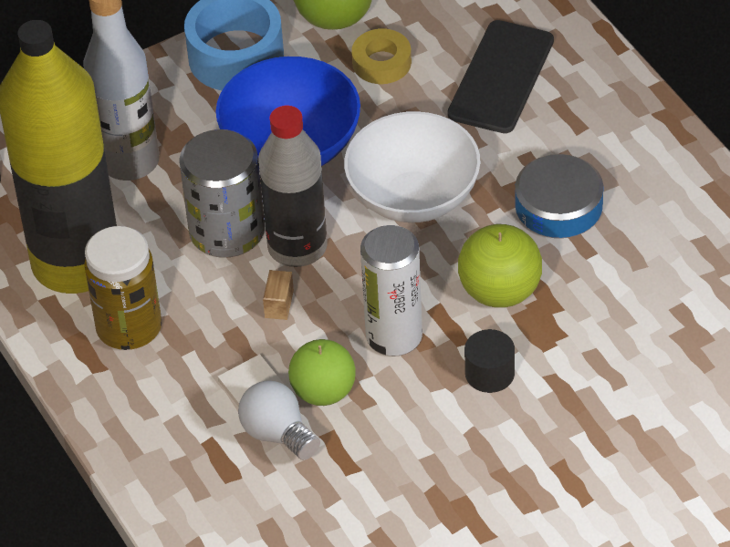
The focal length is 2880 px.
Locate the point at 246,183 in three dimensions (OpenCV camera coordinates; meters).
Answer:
(-0.111, -0.084, 2.702)

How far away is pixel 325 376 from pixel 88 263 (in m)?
0.239

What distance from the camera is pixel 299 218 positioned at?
106.62 inches

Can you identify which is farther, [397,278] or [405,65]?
[405,65]

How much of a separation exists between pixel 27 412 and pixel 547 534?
4.010 feet

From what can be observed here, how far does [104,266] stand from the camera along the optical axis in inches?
103.13

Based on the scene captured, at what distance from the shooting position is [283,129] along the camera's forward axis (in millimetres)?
2634

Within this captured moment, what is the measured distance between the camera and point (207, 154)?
271.1cm

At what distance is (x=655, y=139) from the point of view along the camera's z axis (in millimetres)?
2849

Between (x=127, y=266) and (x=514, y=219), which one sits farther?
(x=514, y=219)

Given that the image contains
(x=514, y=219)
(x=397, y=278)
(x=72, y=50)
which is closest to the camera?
(x=397, y=278)

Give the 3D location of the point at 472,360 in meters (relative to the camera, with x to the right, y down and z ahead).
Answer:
(0.098, 0.080, 2.634)

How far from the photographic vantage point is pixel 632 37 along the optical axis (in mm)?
4001

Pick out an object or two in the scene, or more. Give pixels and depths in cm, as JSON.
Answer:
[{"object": "bottle", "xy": [121, 94], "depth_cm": 274.8}]

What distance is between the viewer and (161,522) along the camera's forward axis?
8.452ft

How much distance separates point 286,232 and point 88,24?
1409 mm

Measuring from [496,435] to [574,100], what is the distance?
425mm

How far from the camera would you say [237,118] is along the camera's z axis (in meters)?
2.859
